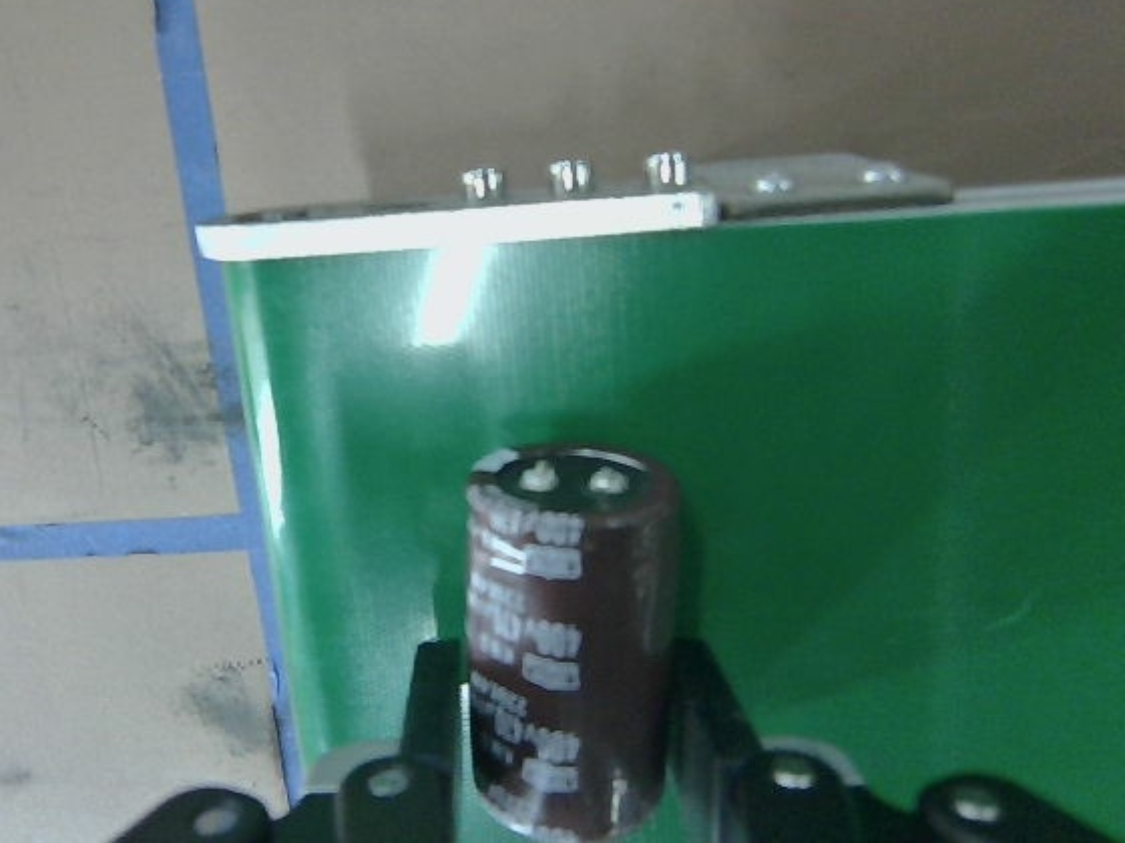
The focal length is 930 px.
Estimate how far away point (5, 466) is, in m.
0.243
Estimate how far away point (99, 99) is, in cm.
21.5
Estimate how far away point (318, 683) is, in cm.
17.0
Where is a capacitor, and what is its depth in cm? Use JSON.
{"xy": [573, 522], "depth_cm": 12.8}
